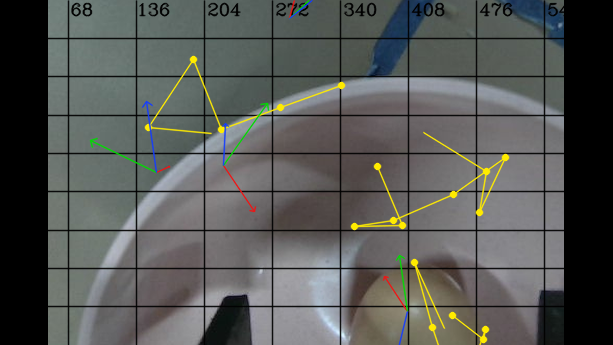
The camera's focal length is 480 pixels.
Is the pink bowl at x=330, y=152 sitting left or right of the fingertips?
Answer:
Left.
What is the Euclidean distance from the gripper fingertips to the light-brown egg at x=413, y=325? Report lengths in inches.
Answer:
Approx. 0.6 inches.
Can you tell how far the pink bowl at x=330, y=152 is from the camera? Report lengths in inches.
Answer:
Approx. 5.9 inches.
